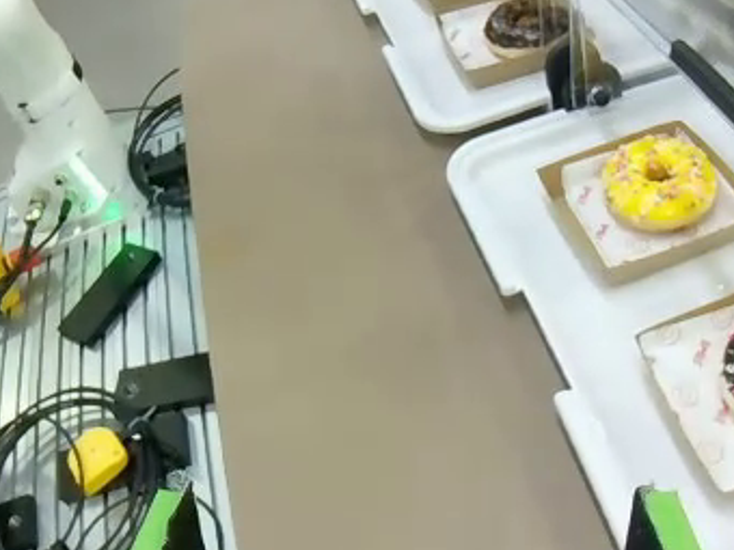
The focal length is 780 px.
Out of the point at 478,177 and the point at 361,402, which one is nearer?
the point at 361,402

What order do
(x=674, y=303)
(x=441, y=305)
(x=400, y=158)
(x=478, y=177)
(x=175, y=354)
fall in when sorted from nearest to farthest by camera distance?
(x=674, y=303) → (x=441, y=305) → (x=478, y=177) → (x=400, y=158) → (x=175, y=354)

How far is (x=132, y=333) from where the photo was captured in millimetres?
902

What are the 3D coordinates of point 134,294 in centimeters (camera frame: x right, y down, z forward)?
(-28.9, 2.3, 94.6)

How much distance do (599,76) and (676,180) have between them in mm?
132

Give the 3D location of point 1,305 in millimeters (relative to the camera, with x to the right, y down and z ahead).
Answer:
(-490, 38, 972)

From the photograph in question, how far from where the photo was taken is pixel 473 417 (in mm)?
547

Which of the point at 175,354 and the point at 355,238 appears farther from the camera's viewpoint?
the point at 175,354

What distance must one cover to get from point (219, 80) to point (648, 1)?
0.58 m

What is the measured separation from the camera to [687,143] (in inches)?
24.46

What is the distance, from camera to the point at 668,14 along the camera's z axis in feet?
1.58

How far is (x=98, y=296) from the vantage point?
0.94m

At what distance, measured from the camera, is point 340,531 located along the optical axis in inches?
20.28

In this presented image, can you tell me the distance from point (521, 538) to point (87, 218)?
787mm

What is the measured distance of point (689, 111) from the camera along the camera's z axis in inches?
26.68

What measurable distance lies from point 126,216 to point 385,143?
43.8cm

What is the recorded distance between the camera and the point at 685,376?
505mm

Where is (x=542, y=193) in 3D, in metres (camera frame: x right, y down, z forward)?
(0.151, -0.071, 0.659)

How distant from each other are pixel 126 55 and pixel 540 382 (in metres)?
2.68

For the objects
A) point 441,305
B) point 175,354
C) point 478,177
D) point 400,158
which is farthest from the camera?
point 175,354

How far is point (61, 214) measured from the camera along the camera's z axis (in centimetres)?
102.0

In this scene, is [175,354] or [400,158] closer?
[400,158]

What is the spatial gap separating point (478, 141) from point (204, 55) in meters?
0.47
